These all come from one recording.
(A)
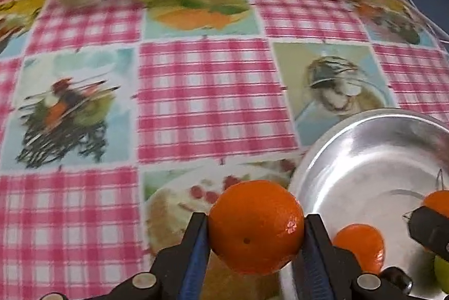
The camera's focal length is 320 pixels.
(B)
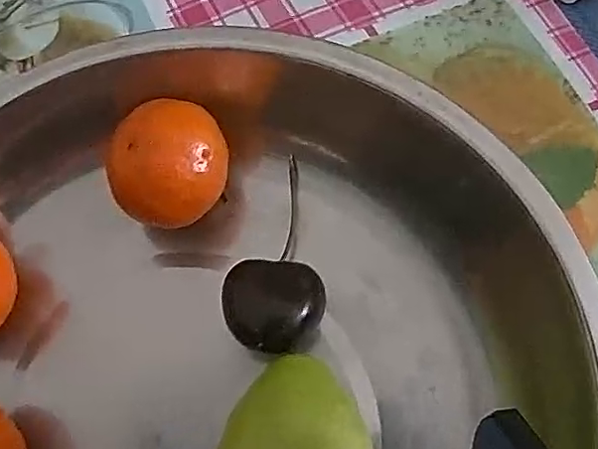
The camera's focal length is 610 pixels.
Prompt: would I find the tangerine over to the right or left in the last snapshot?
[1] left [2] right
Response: 1

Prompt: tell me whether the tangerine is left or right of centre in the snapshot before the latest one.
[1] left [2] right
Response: 2

